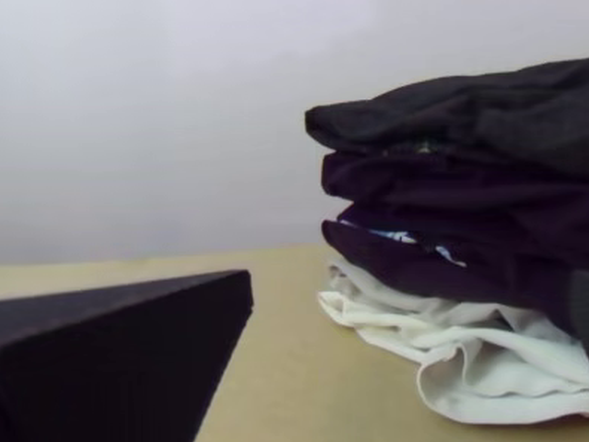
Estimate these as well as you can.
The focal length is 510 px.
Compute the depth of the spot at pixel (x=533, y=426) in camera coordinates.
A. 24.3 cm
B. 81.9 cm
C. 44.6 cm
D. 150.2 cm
A
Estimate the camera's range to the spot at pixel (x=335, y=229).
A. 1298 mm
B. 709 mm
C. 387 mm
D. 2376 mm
C
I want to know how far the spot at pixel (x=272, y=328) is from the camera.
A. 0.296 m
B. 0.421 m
B
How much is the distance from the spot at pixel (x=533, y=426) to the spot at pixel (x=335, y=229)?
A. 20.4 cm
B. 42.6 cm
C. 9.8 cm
A
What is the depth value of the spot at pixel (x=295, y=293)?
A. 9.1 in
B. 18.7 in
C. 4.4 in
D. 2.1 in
B
